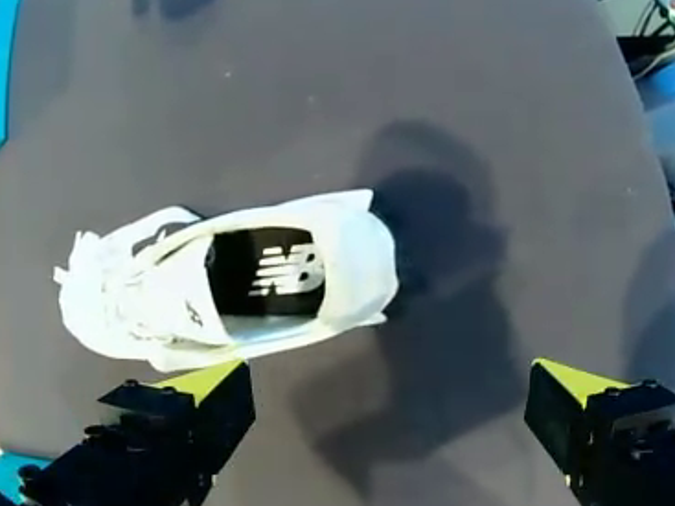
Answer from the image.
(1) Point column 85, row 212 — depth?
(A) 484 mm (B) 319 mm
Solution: (B) 319 mm
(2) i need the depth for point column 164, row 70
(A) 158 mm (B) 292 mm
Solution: (B) 292 mm
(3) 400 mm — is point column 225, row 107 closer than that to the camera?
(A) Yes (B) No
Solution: (A) Yes
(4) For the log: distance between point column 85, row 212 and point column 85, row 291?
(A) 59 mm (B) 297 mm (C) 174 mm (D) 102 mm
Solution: (D) 102 mm
